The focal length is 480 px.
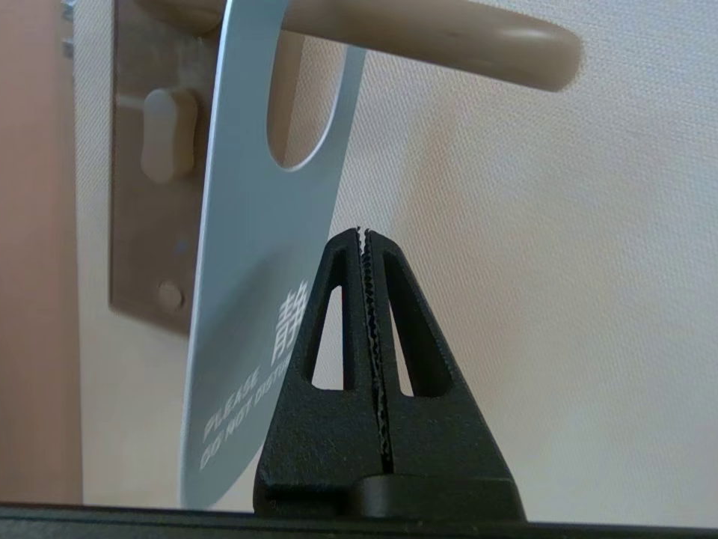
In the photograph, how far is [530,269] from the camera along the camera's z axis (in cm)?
18.8

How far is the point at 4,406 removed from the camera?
13.63 inches

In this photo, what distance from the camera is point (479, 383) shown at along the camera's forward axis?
0.21 m

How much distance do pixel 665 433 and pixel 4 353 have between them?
395 mm

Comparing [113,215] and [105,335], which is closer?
[113,215]

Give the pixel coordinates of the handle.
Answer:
(432, 34)

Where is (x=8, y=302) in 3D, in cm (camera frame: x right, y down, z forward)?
(-23.6, 2.2, 30.3)

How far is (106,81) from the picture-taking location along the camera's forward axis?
179 millimetres

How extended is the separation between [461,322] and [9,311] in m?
0.30

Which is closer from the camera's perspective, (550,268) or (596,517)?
(550,268)

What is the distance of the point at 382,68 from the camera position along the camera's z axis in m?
0.17

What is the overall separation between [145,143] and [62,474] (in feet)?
1.08

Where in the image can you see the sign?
(253, 284)

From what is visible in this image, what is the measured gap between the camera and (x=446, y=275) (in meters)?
0.20

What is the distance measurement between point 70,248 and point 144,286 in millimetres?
103

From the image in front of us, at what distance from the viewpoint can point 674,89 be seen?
15.8 centimetres

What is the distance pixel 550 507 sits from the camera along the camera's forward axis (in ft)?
0.74

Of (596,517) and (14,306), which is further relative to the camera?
(14,306)

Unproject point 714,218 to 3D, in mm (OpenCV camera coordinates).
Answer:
(116, -17, 169)
